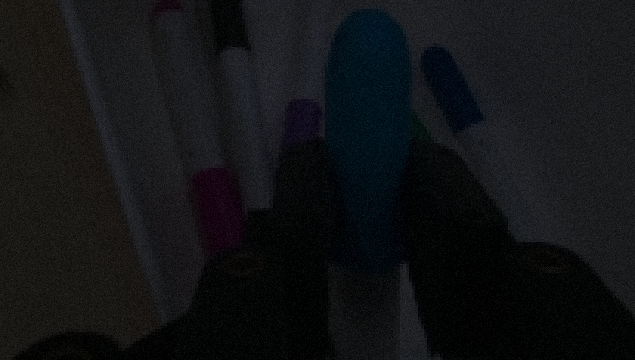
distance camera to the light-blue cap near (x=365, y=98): 9.4 centimeters.
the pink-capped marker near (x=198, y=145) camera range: 22.6 centimeters.
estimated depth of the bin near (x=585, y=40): 19.8 centimeters.
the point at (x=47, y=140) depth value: 22.5 centimeters.
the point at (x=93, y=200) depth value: 22.3 centimeters.
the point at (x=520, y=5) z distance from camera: 22.0 centimeters.
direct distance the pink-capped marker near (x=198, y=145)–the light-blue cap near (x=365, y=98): 14.6 centimeters.
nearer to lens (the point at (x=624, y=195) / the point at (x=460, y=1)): The point at (x=624, y=195).
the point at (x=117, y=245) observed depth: 22.1 centimeters.
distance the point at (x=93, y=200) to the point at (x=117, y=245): 2.2 centimeters.
